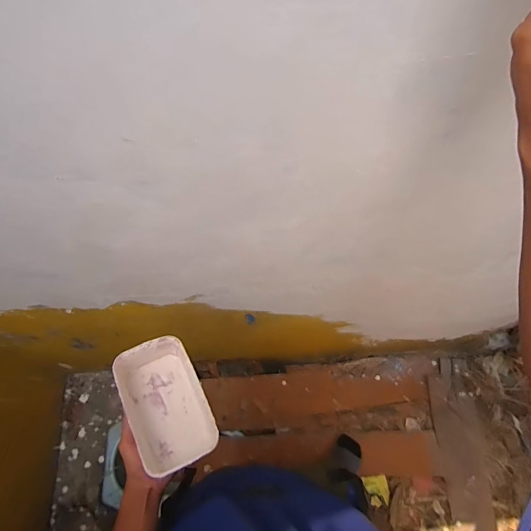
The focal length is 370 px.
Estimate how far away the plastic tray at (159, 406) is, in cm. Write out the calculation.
Endpoints: (142, 343), (186, 466)
Actual size ≈ 20.4 cm
Size in the image = sqrt((186 - 142)^2 + (466 - 343)^2) = 131 px
Distance = focal length * actual size / size in the image = 370 * 20.4 / 131 = 57.6 cm
